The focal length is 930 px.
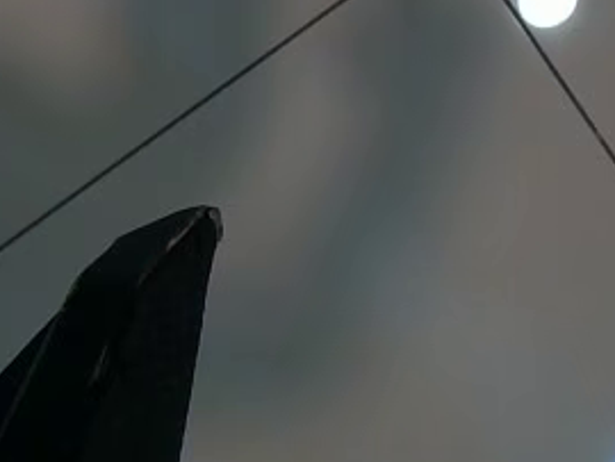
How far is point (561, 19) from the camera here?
609 mm

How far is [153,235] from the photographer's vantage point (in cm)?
10.2

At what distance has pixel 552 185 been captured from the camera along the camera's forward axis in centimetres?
68.0

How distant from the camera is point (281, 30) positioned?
2.004 ft

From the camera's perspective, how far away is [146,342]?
0.090 metres

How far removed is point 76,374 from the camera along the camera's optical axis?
82 mm

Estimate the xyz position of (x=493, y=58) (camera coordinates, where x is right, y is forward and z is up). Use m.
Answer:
(0.128, 0.624, 0.120)

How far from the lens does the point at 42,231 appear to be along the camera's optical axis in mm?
691

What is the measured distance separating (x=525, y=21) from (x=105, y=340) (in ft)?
1.875

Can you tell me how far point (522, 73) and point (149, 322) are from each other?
0.577m

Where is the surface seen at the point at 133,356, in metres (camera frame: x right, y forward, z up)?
(-0.015, 0.087, -0.011)

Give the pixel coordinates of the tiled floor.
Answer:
[436,133]

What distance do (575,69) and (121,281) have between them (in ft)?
1.932

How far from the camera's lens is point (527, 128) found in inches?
25.75
